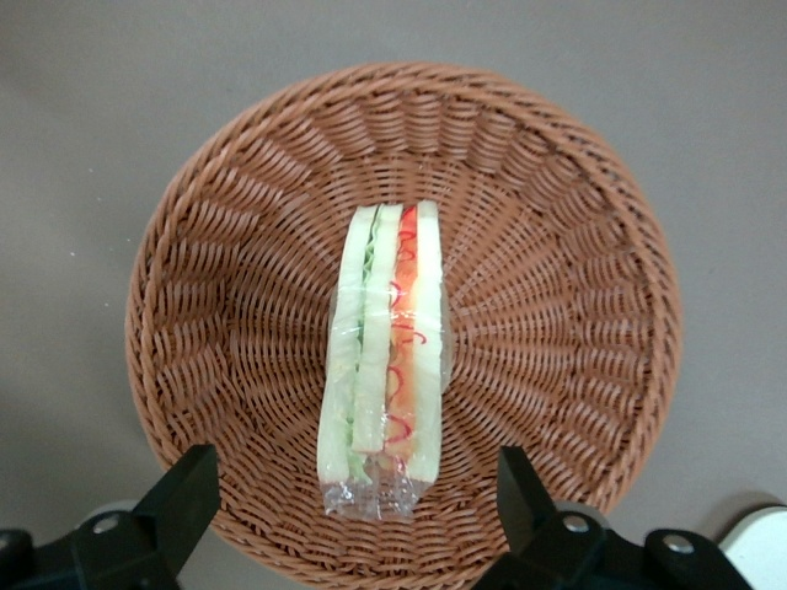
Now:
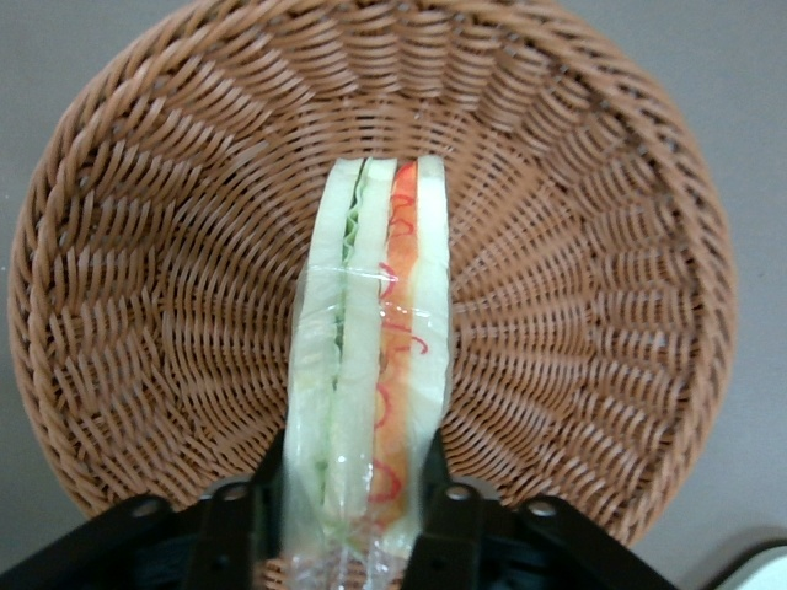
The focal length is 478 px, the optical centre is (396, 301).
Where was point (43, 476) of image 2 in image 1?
[134, 473]
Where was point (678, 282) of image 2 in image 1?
[632, 277]
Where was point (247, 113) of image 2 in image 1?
[294, 174]
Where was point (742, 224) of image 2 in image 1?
[690, 232]
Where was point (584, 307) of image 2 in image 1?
[566, 306]
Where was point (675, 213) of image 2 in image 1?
[621, 225]
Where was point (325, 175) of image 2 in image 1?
[351, 217]
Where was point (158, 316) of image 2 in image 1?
[226, 334]
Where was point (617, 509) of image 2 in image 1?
[606, 467]
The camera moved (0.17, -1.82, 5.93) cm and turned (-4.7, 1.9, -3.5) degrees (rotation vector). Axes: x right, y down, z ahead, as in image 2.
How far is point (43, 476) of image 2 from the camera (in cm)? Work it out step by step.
In image 1: (134, 473)
Lens distortion: small
Corrected for the turn = (134, 473) rotated by (4.7, -1.9, 3.5) degrees = (111, 416)
Disparity in x = 111 - 43 = 68 px
Pixels from centre = 111 - 396 = -285 px
Depth = (focal length * move right - pixels from centre * move ahead) / disparity = (478 * 0.17 - (-285) * 5.93) / 68 = (81.26 - (-1690.05)) / 68 = 1771.31 / 68 = 26.0 cm
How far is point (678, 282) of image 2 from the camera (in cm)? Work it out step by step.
In image 1: (632, 277)
Lens distortion: small
Corrected for the turn = (632, 277) rotated by (4.7, -1.9, 3.5) degrees = (616, 252)
Disparity in x = 616 - 678 = -62 px
Pixels from centre = 616 - 396 = 220 px
Depth = (focal length * move right - pixels from centre * move ahead) / disparity = (478 * 0.17 - 220 * 5.93) / (-62) = (81.26 - 1304.6) / (-62) = -1223.34 / (-62) = 19.7 cm
